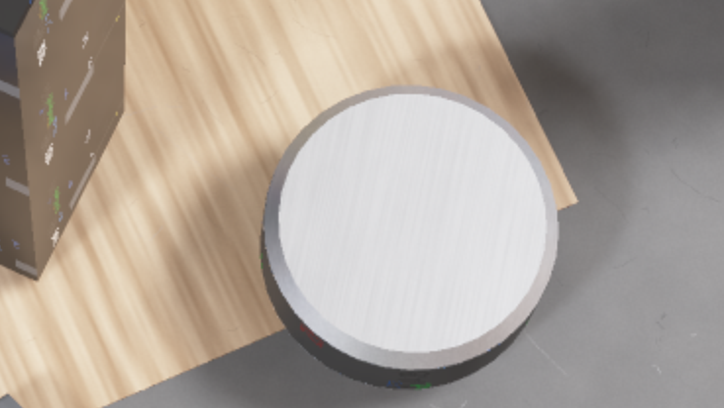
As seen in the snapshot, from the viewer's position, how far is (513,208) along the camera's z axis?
2.910ft

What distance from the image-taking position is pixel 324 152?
0.887 m

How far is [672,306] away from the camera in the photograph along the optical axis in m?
0.920

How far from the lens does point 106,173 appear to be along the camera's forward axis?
36.11 inches

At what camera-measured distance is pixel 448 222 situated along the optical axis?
884mm

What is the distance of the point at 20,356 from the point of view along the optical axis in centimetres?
90.0

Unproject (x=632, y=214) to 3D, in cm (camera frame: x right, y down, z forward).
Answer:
(8.2, 0.3, 92.7)

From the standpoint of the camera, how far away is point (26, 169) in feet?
2.611

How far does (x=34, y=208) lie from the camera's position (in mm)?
837

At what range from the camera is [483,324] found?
2.877 ft
